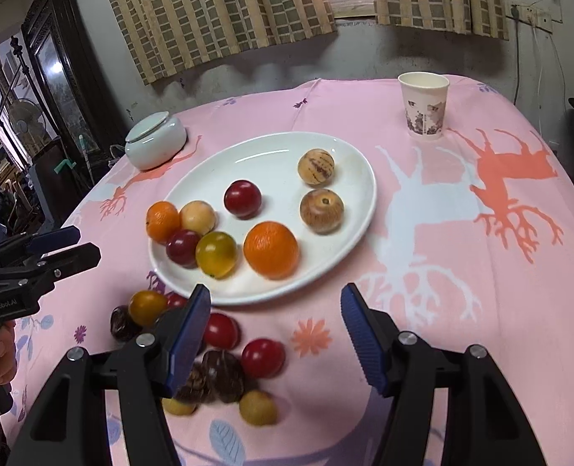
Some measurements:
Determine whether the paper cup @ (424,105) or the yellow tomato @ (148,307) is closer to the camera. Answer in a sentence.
Between the paper cup @ (424,105) and the yellow tomato @ (148,307), the one more in the foreground is the yellow tomato.
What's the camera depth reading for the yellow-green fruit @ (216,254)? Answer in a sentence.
Relative to the camera, the yellow-green fruit @ (216,254) sits at a depth of 0.219 meters.
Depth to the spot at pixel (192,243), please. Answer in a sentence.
The spot at pixel (192,243) has a depth from the camera of 0.235 meters.
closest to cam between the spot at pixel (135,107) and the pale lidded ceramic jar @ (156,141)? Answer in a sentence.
Of the spot at pixel (135,107) and the pale lidded ceramic jar @ (156,141), the shallower in depth is the pale lidded ceramic jar @ (156,141).
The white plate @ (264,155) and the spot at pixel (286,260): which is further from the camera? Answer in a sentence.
Of the two, the white plate @ (264,155) and the spot at pixel (286,260), the farther is the white plate @ (264,155).
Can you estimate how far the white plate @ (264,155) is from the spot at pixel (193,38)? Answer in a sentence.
The estimated distance from the white plate @ (264,155) to the spot at pixel (193,38) is 0.925 meters.
